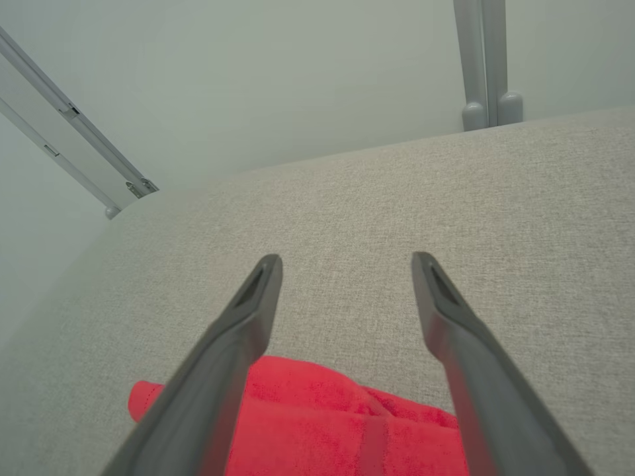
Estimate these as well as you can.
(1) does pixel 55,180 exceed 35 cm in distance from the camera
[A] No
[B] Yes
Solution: B
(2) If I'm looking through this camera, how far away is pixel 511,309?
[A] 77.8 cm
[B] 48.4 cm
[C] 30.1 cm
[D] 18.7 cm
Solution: D
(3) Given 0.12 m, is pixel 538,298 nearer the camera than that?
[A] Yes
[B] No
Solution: B
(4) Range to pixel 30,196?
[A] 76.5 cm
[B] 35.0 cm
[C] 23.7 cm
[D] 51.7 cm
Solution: A
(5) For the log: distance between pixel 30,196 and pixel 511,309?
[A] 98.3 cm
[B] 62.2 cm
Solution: A
